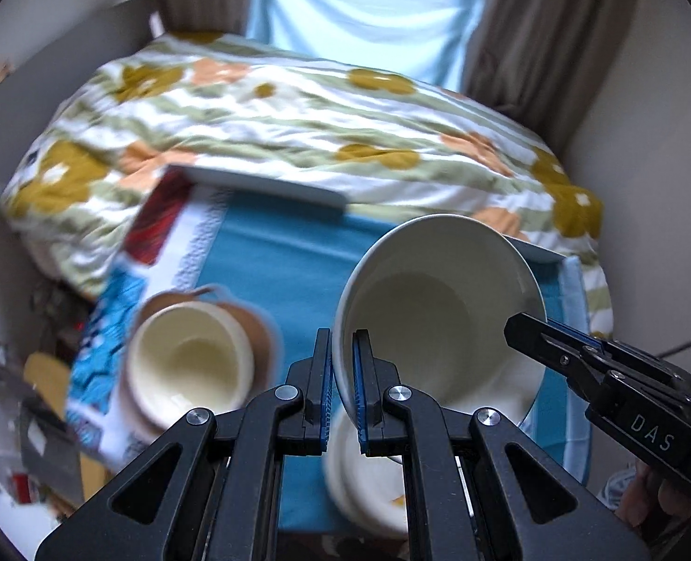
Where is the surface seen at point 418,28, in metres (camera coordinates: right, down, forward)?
(0.343, -1.151, 0.912)

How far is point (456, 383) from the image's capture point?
151 millimetres

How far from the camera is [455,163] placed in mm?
665

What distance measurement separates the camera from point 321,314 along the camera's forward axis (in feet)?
1.060

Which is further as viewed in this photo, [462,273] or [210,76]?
[210,76]

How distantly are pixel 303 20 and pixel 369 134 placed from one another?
0.853 metres

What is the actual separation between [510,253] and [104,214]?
2.386 ft

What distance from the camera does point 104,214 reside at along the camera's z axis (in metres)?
0.469

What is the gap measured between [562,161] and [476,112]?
0.599m

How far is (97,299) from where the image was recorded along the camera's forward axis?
248 millimetres

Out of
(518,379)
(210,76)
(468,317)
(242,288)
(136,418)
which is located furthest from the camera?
(210,76)

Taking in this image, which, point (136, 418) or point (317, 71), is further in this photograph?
point (317, 71)

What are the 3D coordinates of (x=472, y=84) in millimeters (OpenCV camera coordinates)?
(606, -912, 1032)

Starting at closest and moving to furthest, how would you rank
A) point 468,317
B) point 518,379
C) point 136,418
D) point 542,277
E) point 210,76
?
1. point 518,379
2. point 468,317
3. point 136,418
4. point 542,277
5. point 210,76

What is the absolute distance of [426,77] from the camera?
3.742 ft

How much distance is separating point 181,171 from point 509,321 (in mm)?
424

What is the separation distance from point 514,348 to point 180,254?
0.362 m

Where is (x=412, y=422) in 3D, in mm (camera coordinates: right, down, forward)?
(17, 37, 68)

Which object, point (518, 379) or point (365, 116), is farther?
point (365, 116)

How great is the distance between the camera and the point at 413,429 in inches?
2.57

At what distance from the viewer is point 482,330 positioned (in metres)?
0.152

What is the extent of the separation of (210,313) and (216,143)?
2.080ft

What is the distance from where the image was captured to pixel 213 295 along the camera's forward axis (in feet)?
0.822
